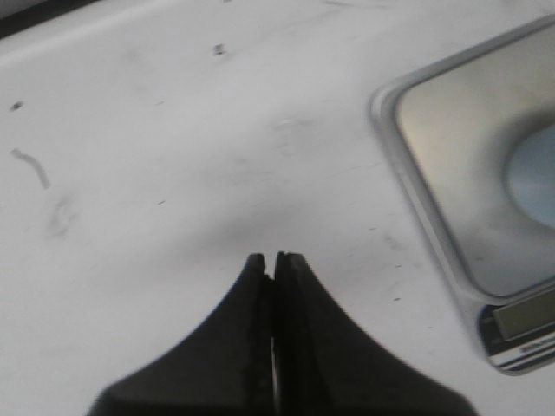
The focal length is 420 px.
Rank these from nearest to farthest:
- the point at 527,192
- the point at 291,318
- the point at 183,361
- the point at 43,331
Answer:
the point at 183,361
the point at 291,318
the point at 527,192
the point at 43,331

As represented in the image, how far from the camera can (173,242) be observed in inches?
11.50

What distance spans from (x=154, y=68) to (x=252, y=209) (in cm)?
11.8

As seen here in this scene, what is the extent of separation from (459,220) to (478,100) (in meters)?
0.073

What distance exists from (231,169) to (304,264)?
0.187m

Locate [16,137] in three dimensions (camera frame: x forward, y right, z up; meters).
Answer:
(0.292, -0.178, 0.035)

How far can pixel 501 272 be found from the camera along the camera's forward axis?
0.256 m

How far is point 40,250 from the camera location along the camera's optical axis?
0.956ft

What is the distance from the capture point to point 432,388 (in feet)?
0.203

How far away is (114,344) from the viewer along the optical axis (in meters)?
0.291

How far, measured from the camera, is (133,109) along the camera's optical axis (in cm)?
29.3

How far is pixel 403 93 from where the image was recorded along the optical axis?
0.256 meters

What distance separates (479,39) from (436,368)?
0.742 feet

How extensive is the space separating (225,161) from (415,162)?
0.124 m

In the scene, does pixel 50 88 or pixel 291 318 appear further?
pixel 50 88

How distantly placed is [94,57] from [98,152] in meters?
0.065

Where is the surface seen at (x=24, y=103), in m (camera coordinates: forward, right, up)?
(0.293, -0.173, 0.058)

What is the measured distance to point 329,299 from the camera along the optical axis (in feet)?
0.307

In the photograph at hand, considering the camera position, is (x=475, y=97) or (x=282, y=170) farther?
(x=282, y=170)

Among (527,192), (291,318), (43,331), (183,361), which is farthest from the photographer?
(43,331)

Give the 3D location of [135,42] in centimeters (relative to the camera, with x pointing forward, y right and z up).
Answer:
(29.3, -9.8, 10.0)

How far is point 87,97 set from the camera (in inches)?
11.53

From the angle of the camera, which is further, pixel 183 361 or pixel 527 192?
pixel 527 192
